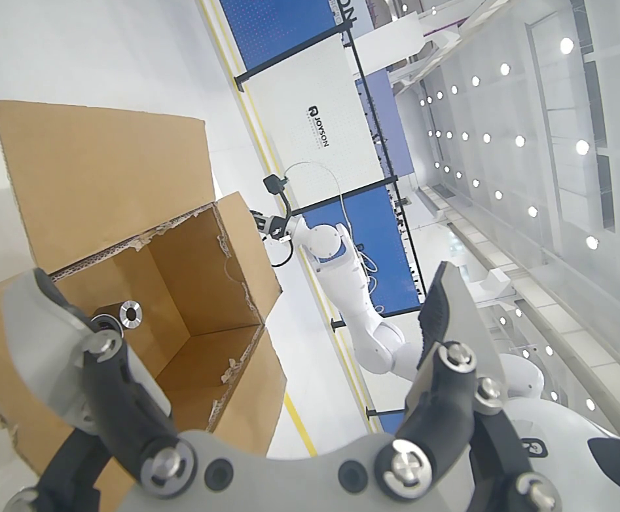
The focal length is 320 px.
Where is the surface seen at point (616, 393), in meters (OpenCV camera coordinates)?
(4.468, 1.996, 4.514)

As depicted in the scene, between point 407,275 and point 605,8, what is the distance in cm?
447.9

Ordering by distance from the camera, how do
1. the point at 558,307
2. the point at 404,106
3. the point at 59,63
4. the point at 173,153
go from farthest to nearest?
the point at 404,106, the point at 558,307, the point at 59,63, the point at 173,153

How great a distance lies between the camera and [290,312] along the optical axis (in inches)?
110.32

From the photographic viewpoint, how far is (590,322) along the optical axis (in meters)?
5.453

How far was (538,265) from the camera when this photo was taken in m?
6.440

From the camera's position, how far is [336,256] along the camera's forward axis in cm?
68.6

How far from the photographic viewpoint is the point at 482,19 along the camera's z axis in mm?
5333

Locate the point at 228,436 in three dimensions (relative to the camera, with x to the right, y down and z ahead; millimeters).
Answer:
(-97, 218, 368)

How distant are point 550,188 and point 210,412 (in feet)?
23.084

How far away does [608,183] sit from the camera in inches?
182.98

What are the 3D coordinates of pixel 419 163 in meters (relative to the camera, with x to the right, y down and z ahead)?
(2.707, -2.274, 7.862)

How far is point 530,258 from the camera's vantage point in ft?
21.606

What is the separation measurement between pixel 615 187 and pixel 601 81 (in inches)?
58.84

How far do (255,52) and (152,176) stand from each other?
10.168ft

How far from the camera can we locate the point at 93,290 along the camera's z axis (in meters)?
0.401

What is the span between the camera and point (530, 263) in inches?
259.59

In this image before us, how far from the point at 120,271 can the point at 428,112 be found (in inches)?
327.85

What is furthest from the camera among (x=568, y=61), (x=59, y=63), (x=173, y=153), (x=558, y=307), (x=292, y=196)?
(x=558, y=307)

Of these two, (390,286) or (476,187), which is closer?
(390,286)

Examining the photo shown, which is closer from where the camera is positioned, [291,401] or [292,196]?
[291,401]

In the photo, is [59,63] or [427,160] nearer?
[59,63]

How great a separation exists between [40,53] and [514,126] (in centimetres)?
721.2
